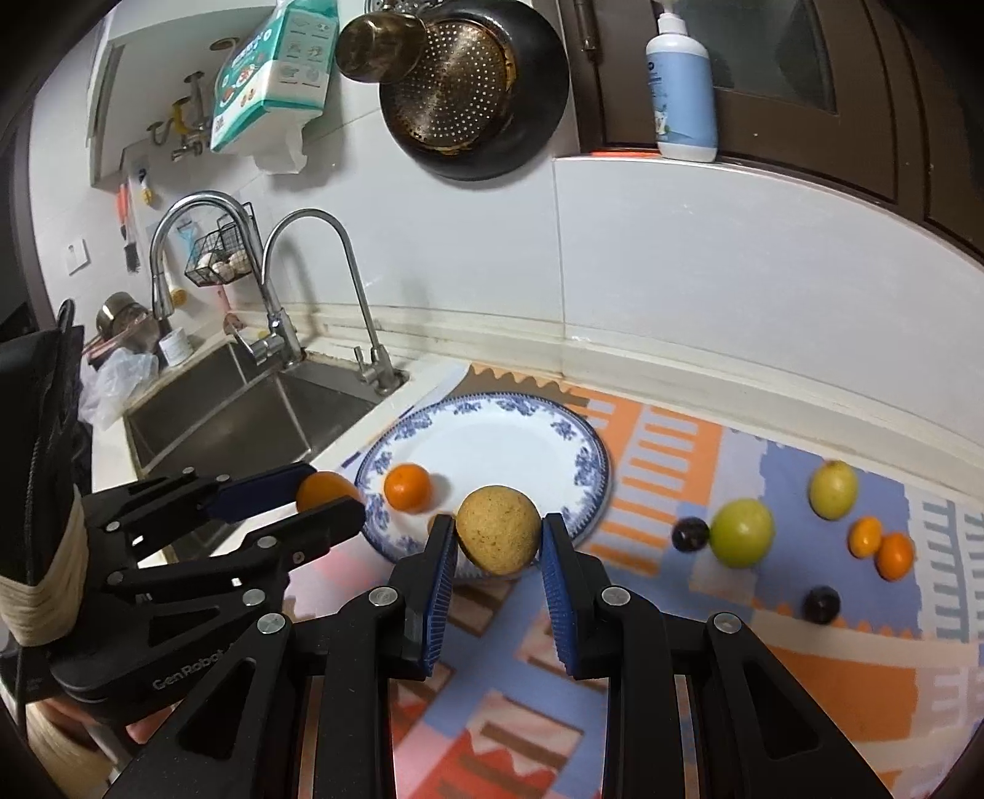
[request] From the camera's view, does putting your hand on the right side of the green fruit located at (741, 532) and pushing move the green fruit located at (741, 532) toward the tan round fruit located at (500, 536)?
[reply] Yes
[request] Which side edge of the image is the green fruit located at (741, 532) not nearer to than the tan round fruit located at (500, 536), right or left?
[reply] Left
[request] Because of the steel sink located at (246, 418), which side of the frame is the risky lane, left or right?
[reply] Left
[request] With x growing to the right, is centre_x minus the steel sink located at (246, 418)'s x greater than zero?
[reply] Yes
